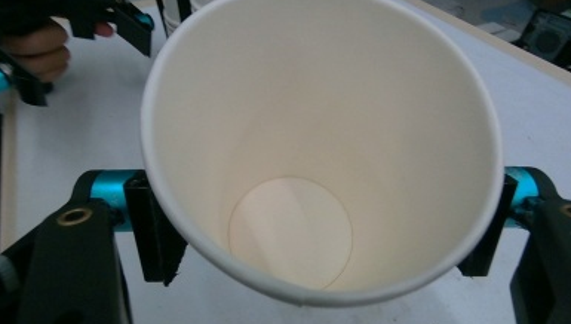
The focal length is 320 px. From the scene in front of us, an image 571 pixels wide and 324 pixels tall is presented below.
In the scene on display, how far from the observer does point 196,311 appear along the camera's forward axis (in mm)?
175

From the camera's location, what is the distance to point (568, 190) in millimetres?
243

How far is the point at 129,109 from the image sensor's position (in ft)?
0.967

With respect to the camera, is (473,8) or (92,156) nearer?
(92,156)

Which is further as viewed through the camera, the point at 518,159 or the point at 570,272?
the point at 518,159

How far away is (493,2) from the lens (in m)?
2.192

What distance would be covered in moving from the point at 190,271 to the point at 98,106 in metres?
0.197

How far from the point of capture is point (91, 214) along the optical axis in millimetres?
68

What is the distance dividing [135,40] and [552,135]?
370mm

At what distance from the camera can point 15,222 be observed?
0.687 ft

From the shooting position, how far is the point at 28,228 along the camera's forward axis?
20.7 cm

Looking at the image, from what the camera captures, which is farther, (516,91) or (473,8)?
(473,8)

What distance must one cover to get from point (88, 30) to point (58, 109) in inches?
3.27

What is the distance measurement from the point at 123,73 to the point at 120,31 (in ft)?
0.244

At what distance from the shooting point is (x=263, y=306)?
177 millimetres

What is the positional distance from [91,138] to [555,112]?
1.384 ft

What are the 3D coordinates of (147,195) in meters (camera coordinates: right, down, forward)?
(-0.033, 0.008, 0.076)

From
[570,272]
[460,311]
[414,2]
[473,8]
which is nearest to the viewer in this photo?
[570,272]

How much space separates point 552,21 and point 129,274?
5.367ft

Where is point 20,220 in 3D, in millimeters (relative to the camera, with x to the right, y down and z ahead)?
(-178, 39, 210)

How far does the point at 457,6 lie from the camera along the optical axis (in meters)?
2.127

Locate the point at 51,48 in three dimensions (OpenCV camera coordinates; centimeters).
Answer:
(-19.5, -9.5, 26.3)

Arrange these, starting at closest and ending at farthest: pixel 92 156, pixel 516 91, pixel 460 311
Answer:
pixel 460 311, pixel 92 156, pixel 516 91
